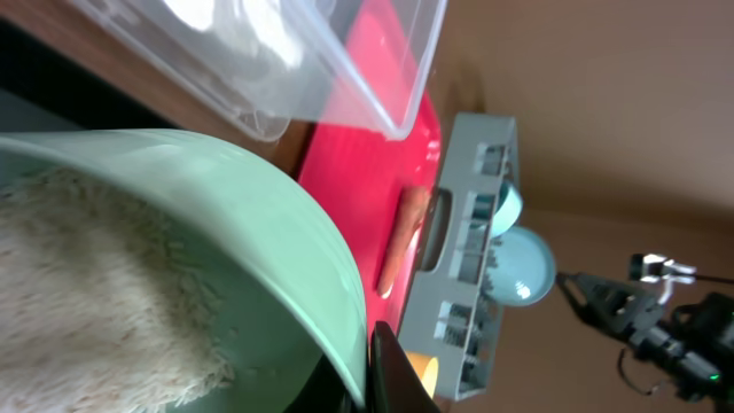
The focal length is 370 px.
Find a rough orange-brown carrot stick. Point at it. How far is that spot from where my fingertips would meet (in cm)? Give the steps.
Where the fingertips would meet: at (363, 339), depth ≈ 9.5 cm
Rough orange-brown carrot stick: at (416, 195), depth ≈ 47.3 cm
Ahead = object depth - fingertip depth = 47.3 - 9.5 = 37.8 cm
Right of the fingertips ≈ 6.3 cm
Down from the fingertips ≈ -4.9 cm
Straight-line distance = √(ahead² + right² + down²) = √(37.8² + 6.3² + (-4.9)²) = 38.6 cm
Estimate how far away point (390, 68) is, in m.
0.231
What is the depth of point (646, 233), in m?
1.026
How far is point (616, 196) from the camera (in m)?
0.941
